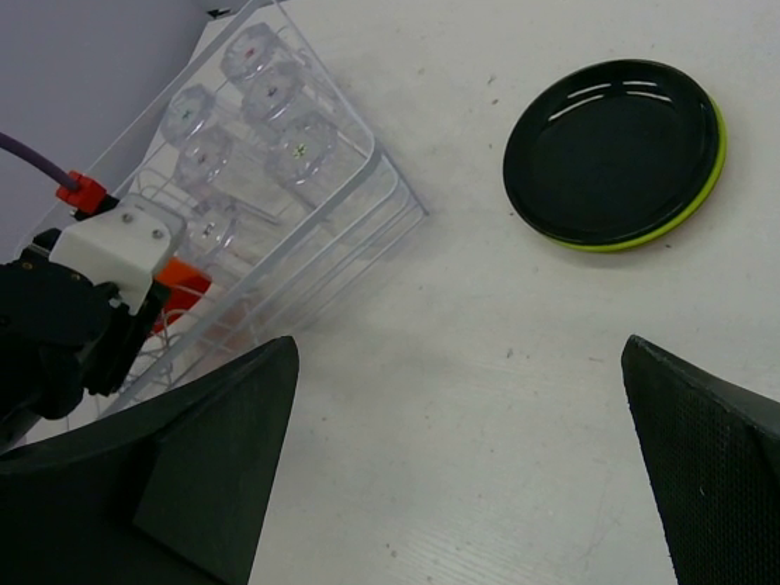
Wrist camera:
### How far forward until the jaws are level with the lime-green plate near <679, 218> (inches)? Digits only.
6.4

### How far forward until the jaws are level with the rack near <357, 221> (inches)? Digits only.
10.1

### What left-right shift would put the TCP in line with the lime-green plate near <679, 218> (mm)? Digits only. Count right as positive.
+138

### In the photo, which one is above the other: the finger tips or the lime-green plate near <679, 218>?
the lime-green plate near <679, 218>

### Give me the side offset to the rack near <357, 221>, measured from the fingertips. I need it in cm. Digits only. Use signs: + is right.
-8.9

